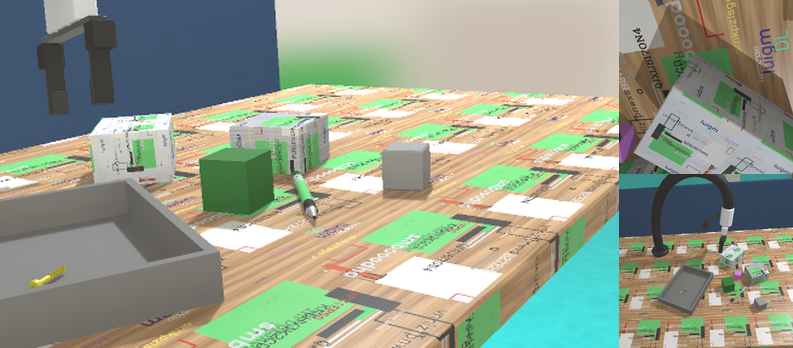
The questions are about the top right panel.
distance camera to the box located at 719,128: 142 millimeters.
point 694,21 depth: 165 millimeters.
point 687,81 z distance from camera: 145 millimeters.
point 761,136 depth value: 143 millimeters.
proximity winner point 720,111 vs point 687,15: Point 720,111.
depth reading for point 739,163: 155 millimeters.
point 730,106 distance to camera: 150 millimeters.
the box located at 719,128 to point 761,136 straight line: 29 millimeters.
